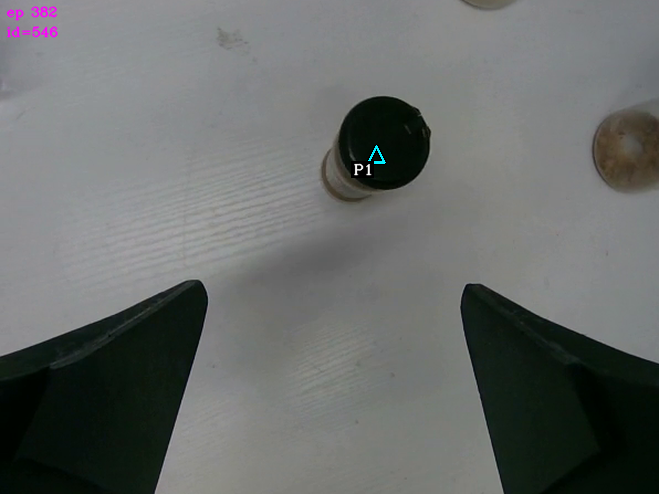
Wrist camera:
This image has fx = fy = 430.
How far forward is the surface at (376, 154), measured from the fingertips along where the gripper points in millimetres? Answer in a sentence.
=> The axial distance from the jaws to the surface at (376, 154) is 60 millimetres.
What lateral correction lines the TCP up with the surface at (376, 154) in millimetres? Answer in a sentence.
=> The horizontal offset in the image from the tool tip to the surface at (376, 154) is 17 millimetres right.
